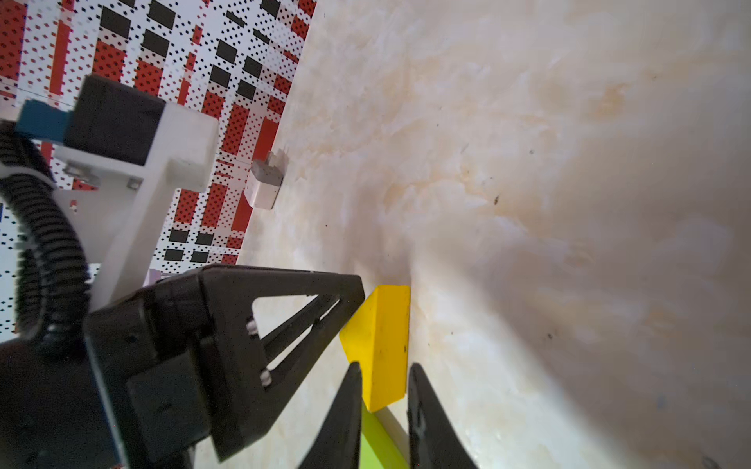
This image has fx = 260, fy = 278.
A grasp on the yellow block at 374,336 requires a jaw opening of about 3.7 centimeters.
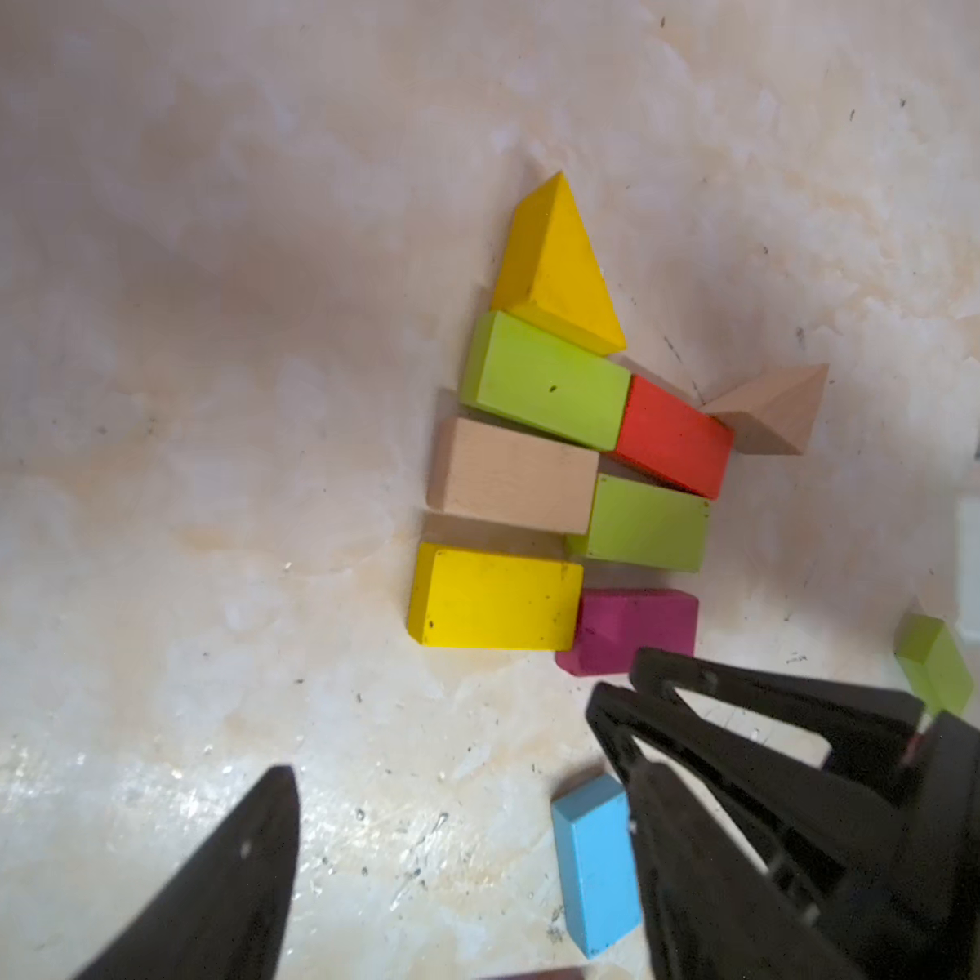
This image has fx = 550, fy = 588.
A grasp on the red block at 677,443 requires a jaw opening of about 3.1 centimeters.
